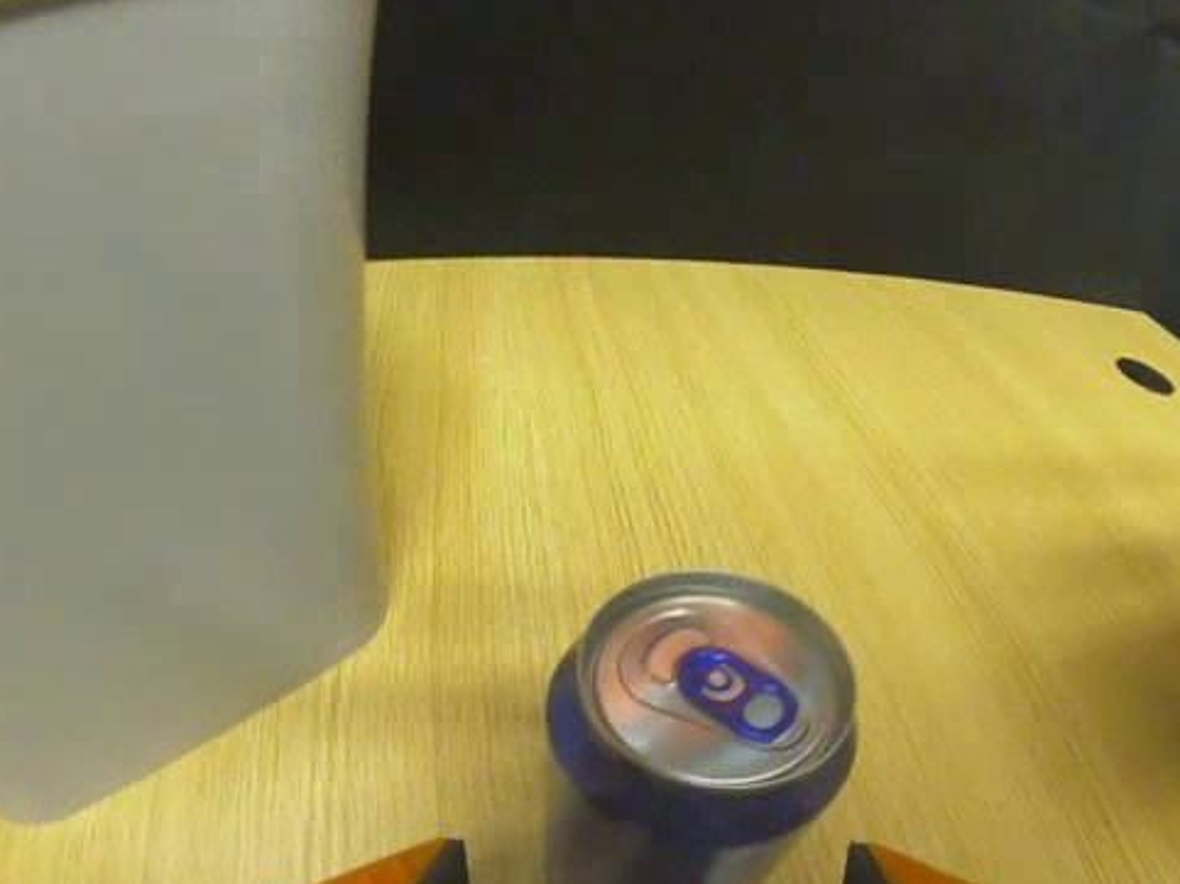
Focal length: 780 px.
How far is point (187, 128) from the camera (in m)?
0.12
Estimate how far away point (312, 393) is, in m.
0.19
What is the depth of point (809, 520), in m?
0.36
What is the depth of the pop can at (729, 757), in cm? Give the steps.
True span ~ 5.7 cm
Edges: (556, 757), (853, 757)
Span in the image = 853 - 556 = 297 px
Distance from the camera = focal length * true span / span in the image = 780 * 5.7 / 297 = 15.0 cm
